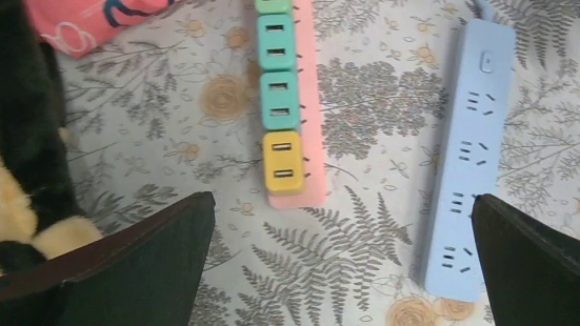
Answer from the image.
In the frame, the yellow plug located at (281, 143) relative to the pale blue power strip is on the left.
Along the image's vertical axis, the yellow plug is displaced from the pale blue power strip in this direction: down.
